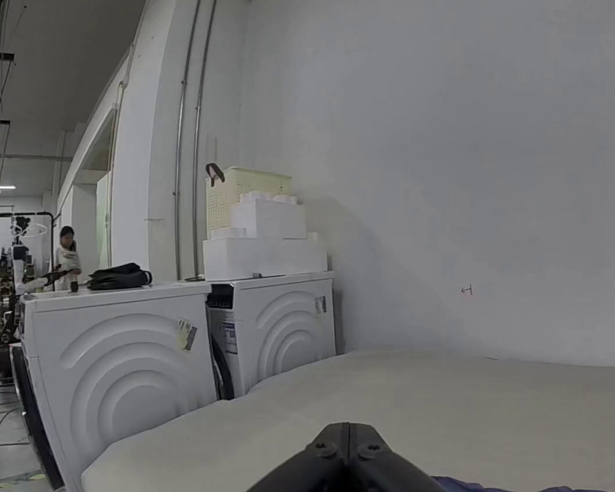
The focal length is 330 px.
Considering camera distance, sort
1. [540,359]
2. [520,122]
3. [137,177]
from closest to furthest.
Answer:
[540,359] < [520,122] < [137,177]

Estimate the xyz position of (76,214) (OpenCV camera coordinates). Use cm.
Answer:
(-311.3, -50.2, 378.5)

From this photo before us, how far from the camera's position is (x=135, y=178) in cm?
191.9

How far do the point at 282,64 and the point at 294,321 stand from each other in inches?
65.90

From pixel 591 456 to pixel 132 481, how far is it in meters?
0.868

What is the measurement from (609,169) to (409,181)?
84.0 centimetres

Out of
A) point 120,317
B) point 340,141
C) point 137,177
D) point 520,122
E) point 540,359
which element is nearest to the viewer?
point 120,317

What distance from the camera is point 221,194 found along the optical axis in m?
1.485

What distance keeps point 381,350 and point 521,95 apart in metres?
1.207

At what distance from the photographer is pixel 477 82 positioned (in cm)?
117.3

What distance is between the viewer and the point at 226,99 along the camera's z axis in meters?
2.184

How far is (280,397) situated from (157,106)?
181.0cm

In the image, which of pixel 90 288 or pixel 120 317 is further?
pixel 90 288

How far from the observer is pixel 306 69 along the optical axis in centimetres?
184.8

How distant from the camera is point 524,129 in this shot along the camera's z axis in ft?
3.449

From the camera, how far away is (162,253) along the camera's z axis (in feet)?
5.885

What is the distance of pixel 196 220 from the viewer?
197.7 cm

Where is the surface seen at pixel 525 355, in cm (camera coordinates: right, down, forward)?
(82.2, 40.5, 101.5)

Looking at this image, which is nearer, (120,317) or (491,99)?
(120,317)

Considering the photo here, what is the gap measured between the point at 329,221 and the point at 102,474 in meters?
1.452

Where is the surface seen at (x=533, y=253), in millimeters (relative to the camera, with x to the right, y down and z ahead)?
(830, 10, 1028)

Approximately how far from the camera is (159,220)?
1802 mm
